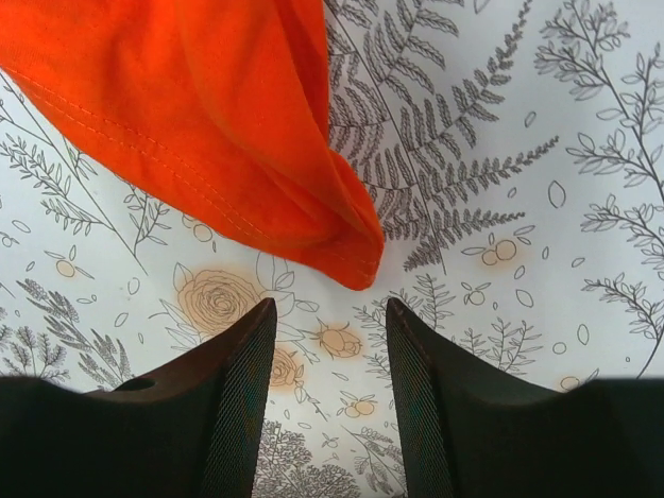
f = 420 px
Query: So is the surface at (62, 71) further from the camera than 20 centimeters, would you say? Answer yes or no.
Result: no
Query: What's the depth of the surface at (362, 143) in this frame, in cm? Just the number.
Result: 14.8
Query: Judge whether the surface at (426, 336) lies more than 8 centimeters away from the camera. Answer yes or no.
Result: yes
Query: Would you say the surface at (651, 422) is behind the surface at (48, 88), depth-wise, from the camera's view? Answer yes or no.
Result: no
Query: I want to know how far the surface at (318, 423) is from the camera. I need it in cm. Just the number.
Result: 22.4
Query: The surface at (62, 71) to the surface at (636, 465), how far, in cm? Just the number.
Result: 17.6
Query: Please tell me the depth of the surface at (636, 465) as seen from the camera. I need it in cm. Just the number.
Result: 3.0
Query: How long would a straight line from the surface at (426, 336) to the surface at (651, 422) be, in cm? Just the number.
Result: 7.4
